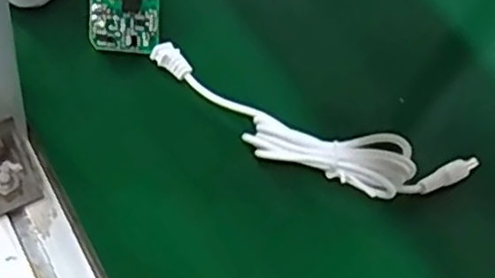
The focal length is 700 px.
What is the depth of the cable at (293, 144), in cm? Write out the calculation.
Opposite edges: (150, 58), (466, 177)
True size: about 17.1 cm
Apparent size = sqrt((466 - 150)^2 + (177 - 58)^2) = 338 px
Depth = focal length * true size / apparent size = 700 * 17.1 / 338 = 35.4 cm
